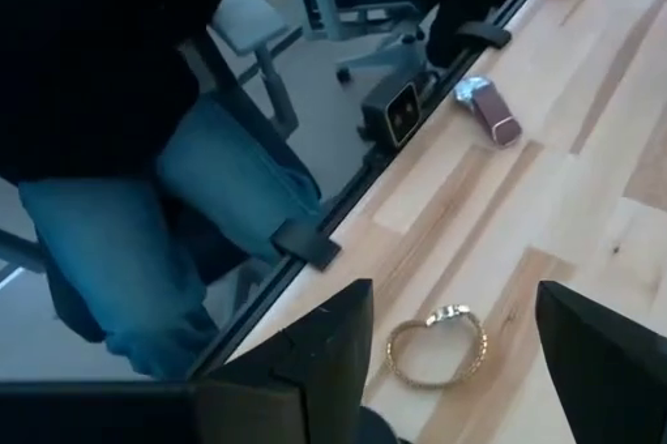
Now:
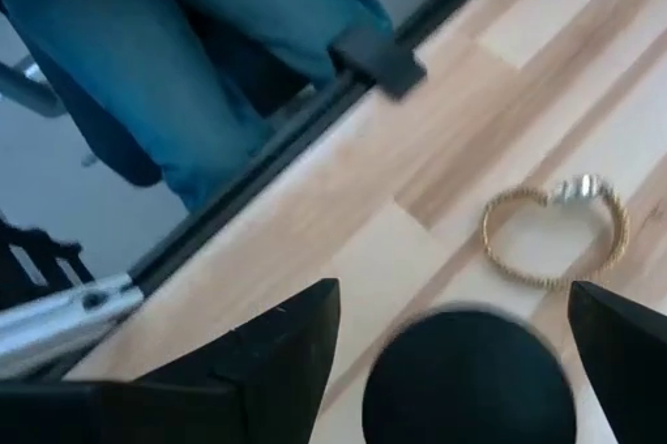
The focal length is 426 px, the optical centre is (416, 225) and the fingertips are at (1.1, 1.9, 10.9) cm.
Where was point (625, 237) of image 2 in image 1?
[485, 341]
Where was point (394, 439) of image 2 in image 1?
out of view
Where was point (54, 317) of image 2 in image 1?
out of view
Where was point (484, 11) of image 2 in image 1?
[376, 199]
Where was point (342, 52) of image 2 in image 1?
[282, 245]
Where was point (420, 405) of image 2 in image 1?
out of view
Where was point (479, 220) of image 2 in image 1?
[385, 349]
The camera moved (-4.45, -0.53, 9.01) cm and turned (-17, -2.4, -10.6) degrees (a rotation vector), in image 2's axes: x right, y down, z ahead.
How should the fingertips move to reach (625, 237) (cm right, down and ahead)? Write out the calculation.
Match in image 1: (485, 341)
Lens distortion: small
With the camera's turn undone = (485, 341) rotated by (17, 2.4, 10.6) degrees = (490, 225)
Disparity in x = 490 - 625 = -135 px
Pixels from centre = 490 - 416 = 74 px
Depth = (focal length · move right - pixels from centre · move ahead) / disparity = (426 · (-4.45) - 74 · 9.01) / (-135) = (-1895.7 - 666.74) / (-135) = -2562.44 / (-135) = 19.0 cm
Right of the camera = (x - centre x) · depth / focal length = (625 - 416) · 19.0 / 426 = 9.3 cm
Down from the camera = (y - centre y) · depth / focal length = (237 - 225) · 19.0 / 426 = 0.5 cm
From the fingertips = (right, down, depth) - fingertips = (9.3, 0.5, 19.0) - (1.1, 1.9, 10.9) = (8.2, -1.4, 8.1) cm
Would the fingertips close on that exact spot? no
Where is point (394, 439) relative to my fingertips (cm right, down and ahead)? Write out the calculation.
Match in image 1: out of view, so can't triangulate
Estimated depth ≈ 9.0 cm
Right of the camera = (x - centre x) · depth / focal length = (394 - 416) · 9.0 / 426 = -0.5 cm
Down from the camera = (y - centre y) · depth / focal length = (439 - 225) · 9.0 / 426 = 4.5 cm
From the fingertips = (right, down, depth) - fingertips = (-0.5, 4.5, 9.0) - (1.1, 1.9, 10.9) = (-1.6, 2.6, -1.9) cm
Would the fingertips close on that exact spot? no
